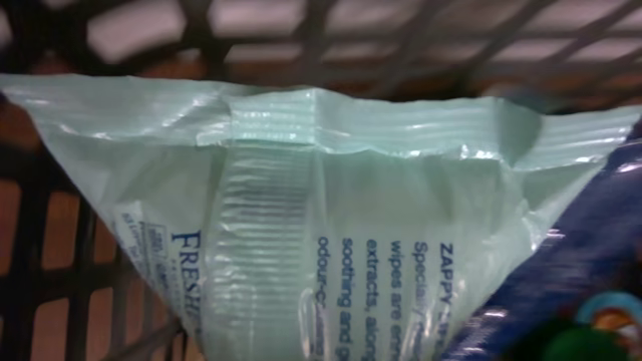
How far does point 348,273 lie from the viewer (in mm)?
118
